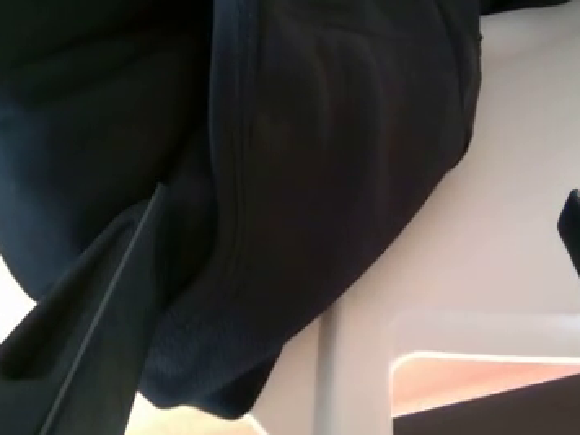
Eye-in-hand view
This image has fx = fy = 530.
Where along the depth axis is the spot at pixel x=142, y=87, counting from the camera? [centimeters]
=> 14.7 cm
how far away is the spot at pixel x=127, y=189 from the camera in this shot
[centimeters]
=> 14.5 cm
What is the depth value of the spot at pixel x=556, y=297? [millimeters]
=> 208 mm
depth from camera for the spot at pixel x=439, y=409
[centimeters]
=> 62.3 cm
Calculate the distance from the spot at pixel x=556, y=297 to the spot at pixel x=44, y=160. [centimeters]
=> 19.0 cm
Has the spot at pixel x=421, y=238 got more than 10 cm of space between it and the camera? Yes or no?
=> yes
